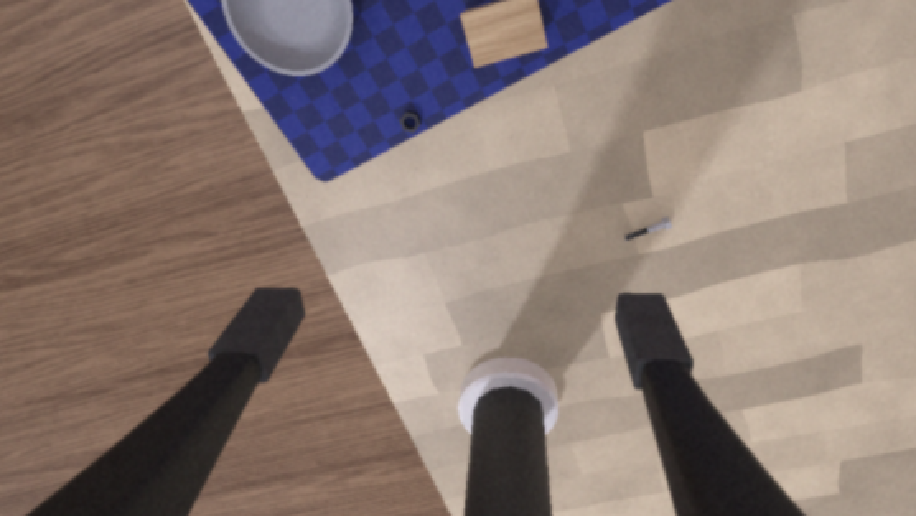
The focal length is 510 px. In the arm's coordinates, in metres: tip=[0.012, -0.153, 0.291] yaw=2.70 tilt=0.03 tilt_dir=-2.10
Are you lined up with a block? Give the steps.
Block: at (504, 28)
Going straight down, the gripper lands at: (492, 78)
Gap right in the picture: about 0.008 m
Gap up in the picture: about 0.034 m
Picture right, in the arm's axes = (cos(yaw), sin(yaw)) = (cos(2.70), sin(2.70)) = (-0.904, 0.427)
Picture up, in the arm's axes = (-sin(yaw), cos(yaw)) = (-0.427, -0.904)
Move = gap right * picture right + gap up * picture up = 0.008 * (-0.904, 0.427) + 0.034 * (-0.427, -0.904) = (-0.022, -0.027) m
Goal = tip + move = (0.012, -0.153) + (-0.022, -0.027) = (-0.010, -0.180) m
Distance to move = sqrt((-0.022)^2 + (-0.027)^2) = 0.035 m
Lined up (within 0.02 m)? 0.035 >= 0.02, so no
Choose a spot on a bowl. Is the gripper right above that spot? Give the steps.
Bowl: at (287, 4)
Going straight down, the gripper lands at: (492, 78)
Gap right in the picture: about -0.130 m
Gap up in the picture: about 0.045 m
Picture right, in the arm's axes = (cos(yaw), sin(yaw)) = (cos(2.70), sin(2.70)) = (-0.904, 0.427)
Picture up, in the arm's axes = (-sin(yaw), cos(yaw)) = (-0.427, -0.904)
Move = gap right * picture right + gap up * picture up = -0.130 * (-0.904, 0.427) + 0.045 * (-0.427, -0.904) = (0.098, -0.096) m
Goal = tip + move = (0.012, -0.153) + (0.098, -0.096) = (0.110, -0.249) m
Distance to move = sqrt(0.098^2 + (-0.096)^2) = 0.137 m
Lined up (within 0.02 m)? 0.137 >= 0.02, so no
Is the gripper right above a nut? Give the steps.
Nut: at (407, 127)
Going straight down, the gripper lands at: (492, 78)
Gap right in the picture: about -0.058 m
Gap up in the picture: about -0.033 m
Picture right, in the arm's axes = (cos(yaw), sin(yaw)) = (cos(2.70), sin(2.70)) = (-0.904, 0.427)
Picture up, in the arm's axes = (-sin(yaw), cos(yaw)) = (-0.427, -0.904)
Move = gap right * picture right + gap up * picture up = -0.058 * (-0.904, 0.427) + (-0.033) * (-0.427, -0.904) = (0.067, 0.005) m
Goal = tip + move = (0.012, -0.153) + (0.067, 0.005) = (0.079, -0.148) m
Distance to move = sqrt(0.067^2 + 0.005^2) = 0.067 m
Lined up (within 0.02 m)? 0.067 >= 0.02, so no
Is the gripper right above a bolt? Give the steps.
Bolt: at (649, 229)
Going straight down, the gripper lands at: (492, 78)
Gap right in the picture: about 0.120 m
Gap up in the picture: about -0.109 m
Picture right, in the arm's axes = (cos(yaw), sin(yaw)) = (cos(2.70), sin(2.70)) = (-0.904, 0.427)
Picture up, in the arm's axes = (-sin(yaw), cos(yaw)) = (-0.427, -0.904)
Move = gap right * picture right + gap up * picture up = 0.120 * (-0.904, 0.427) + (-0.109) * (-0.427, -0.904) = (-0.062, 0.150) m
Goal = tip + move = (0.012, -0.153) + (-0.062, 0.150) = (-0.050, -0.003) m
Distance to move = sqrt((-0.062)^2 + 0.150^2) = 0.162 m
Lined up (within 0.02 m)? 0.162 >= 0.02, so no
